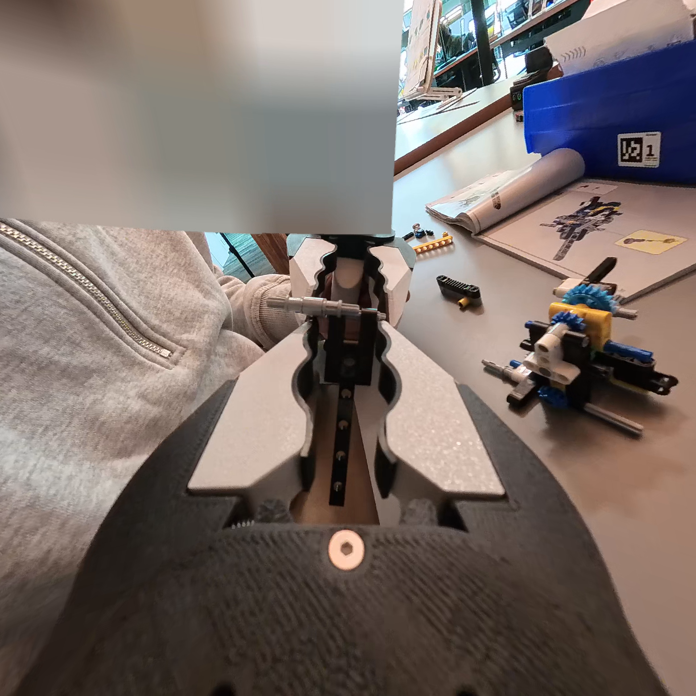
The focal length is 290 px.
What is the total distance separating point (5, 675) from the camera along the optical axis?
10.5cm

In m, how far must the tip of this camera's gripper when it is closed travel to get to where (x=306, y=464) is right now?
0.092

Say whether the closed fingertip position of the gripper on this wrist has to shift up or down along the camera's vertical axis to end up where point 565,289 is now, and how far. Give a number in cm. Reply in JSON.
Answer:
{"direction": "up", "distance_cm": 2.1}

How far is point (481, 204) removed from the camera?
339 mm

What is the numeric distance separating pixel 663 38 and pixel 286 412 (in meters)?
0.367

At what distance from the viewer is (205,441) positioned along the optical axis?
7.3 centimetres

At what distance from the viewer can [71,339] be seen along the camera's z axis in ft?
0.494

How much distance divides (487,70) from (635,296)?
1.793 meters

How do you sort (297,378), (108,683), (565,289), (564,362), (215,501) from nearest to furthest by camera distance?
1. (108,683)
2. (215,501)
3. (297,378)
4. (564,362)
5. (565,289)

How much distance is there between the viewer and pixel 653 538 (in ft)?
0.374

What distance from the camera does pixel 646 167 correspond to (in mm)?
269

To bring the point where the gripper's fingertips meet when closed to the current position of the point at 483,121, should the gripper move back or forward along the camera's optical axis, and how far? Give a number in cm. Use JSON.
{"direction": "forward", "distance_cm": 63.8}

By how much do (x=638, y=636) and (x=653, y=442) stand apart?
0.256 ft

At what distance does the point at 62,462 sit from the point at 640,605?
9.06 inches

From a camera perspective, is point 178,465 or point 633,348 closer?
point 178,465

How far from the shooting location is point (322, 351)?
0.308 m

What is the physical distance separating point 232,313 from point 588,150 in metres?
0.425

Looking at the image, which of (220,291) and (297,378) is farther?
(220,291)

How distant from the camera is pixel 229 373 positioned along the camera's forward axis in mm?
260

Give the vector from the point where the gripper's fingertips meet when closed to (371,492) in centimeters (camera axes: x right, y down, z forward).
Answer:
(1.5, 10.6, 3.4)

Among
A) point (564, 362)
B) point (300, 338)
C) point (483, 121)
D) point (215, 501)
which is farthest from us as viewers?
point (483, 121)

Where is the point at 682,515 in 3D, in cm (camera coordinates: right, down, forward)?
(13.2, 6.6, 11.5)

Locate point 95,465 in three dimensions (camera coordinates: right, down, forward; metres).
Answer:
(-0.116, 0.054, 0.134)

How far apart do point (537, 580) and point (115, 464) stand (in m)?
0.173

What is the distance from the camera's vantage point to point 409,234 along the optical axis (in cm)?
44.6

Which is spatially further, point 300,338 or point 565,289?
point 565,289

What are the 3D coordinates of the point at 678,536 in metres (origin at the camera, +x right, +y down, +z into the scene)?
(0.126, 0.072, 0.112)
